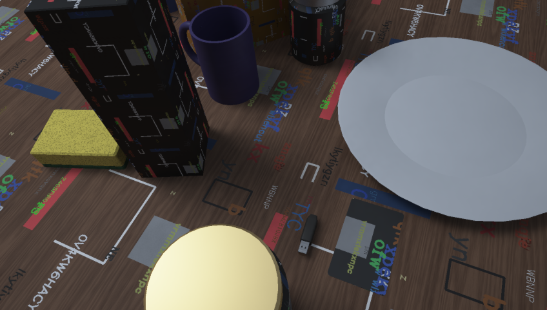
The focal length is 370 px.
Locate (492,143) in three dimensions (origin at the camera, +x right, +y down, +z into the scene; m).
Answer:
(0.243, -0.013, 0.405)

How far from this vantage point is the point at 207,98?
0.484 m

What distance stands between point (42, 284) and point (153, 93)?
222 millimetres

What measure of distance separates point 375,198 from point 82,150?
0.325 metres

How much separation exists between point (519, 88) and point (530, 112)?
37 millimetres

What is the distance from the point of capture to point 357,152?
39.3 cm

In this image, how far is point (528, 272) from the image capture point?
0.328 meters

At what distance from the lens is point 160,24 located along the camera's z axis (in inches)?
11.76

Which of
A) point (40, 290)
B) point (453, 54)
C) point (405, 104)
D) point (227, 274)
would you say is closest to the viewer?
point (227, 274)

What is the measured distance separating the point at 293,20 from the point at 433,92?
196 mm

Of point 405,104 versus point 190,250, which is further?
point 405,104

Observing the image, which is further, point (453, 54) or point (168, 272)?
point (453, 54)

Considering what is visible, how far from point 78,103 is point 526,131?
0.559 m

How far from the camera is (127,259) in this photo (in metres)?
0.364

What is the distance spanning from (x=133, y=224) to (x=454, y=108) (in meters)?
0.390

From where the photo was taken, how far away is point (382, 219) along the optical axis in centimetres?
36.7

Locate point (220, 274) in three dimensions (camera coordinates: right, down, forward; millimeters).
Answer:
(-32, 72, 220)

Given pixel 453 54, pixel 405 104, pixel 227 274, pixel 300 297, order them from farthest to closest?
pixel 453 54, pixel 405 104, pixel 300 297, pixel 227 274

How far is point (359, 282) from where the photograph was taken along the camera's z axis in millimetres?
333

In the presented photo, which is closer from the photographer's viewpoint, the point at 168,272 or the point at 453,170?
the point at 168,272

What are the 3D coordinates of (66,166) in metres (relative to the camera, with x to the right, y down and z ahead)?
(-0.245, 0.013, 0.432)

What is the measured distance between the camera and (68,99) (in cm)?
50.4

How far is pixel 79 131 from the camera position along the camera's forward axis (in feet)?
1.402
